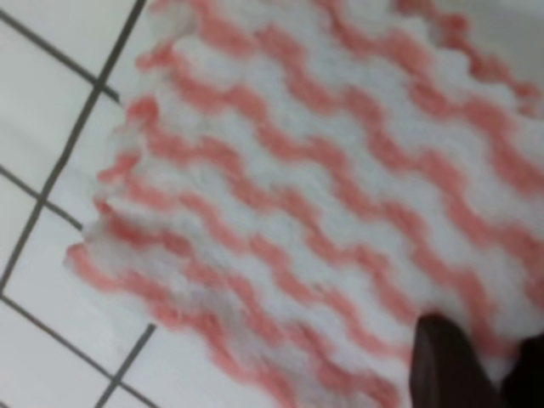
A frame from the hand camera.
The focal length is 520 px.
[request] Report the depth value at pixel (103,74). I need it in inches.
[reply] The depth is 6.2 in.
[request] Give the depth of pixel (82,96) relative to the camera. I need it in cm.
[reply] It's about 16.0 cm away.
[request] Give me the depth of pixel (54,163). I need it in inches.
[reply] 6.7 in or so.
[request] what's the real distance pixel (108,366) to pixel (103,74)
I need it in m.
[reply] I get 0.105 m.
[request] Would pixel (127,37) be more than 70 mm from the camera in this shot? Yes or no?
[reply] Yes.
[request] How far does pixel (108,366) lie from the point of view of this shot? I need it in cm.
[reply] Close to 19.2 cm.
